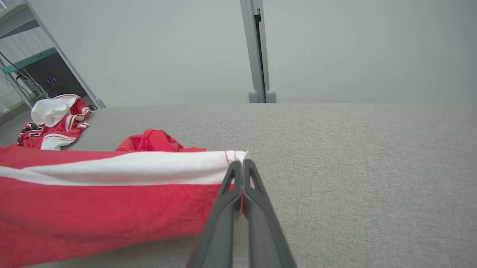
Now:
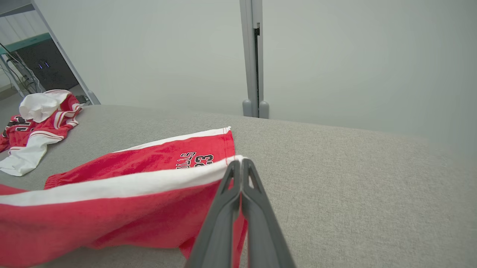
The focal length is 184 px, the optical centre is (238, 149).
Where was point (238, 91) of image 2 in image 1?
[243, 82]
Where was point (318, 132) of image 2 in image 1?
[332, 109]
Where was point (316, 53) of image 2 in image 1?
[321, 33]
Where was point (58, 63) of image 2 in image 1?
[64, 76]
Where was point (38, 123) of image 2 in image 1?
[50, 128]
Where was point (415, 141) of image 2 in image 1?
[437, 108]
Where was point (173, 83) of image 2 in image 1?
[178, 81]
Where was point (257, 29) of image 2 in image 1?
[258, 15]
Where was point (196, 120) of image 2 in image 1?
[204, 110]
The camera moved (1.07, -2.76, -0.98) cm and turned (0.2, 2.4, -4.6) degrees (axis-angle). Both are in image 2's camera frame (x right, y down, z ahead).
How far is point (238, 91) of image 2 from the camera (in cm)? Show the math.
In image 1: (243, 82)
Lens distortion: small
Corrected for the turn = (243, 82) rotated by (-0.2, -2.4, 4.6) degrees = (241, 83)
Disparity in y = 83 - 91 = -8 px, too small to triangulate
Depth ≈ 74.7 cm
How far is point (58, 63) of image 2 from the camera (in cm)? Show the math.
In image 1: (64, 76)
Lens distortion: too large to triangulate
Depth ≈ 176.9 cm
